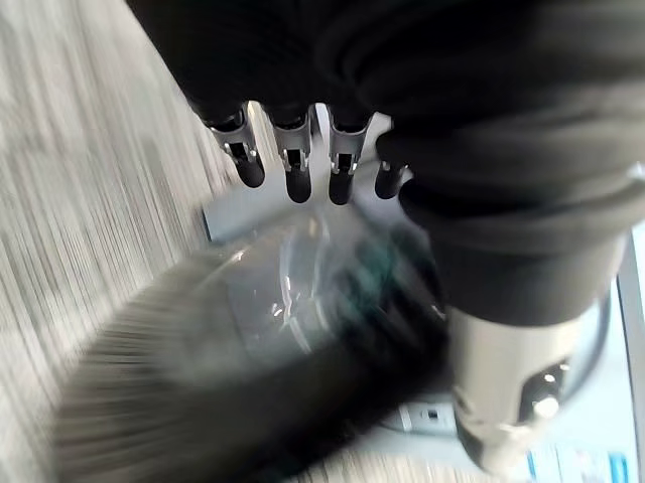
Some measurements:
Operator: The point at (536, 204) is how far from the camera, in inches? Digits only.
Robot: 2.0
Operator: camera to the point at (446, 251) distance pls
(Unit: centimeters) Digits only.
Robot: 6.4
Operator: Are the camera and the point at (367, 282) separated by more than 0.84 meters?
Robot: No.
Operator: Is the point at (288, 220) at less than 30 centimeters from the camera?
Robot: No.
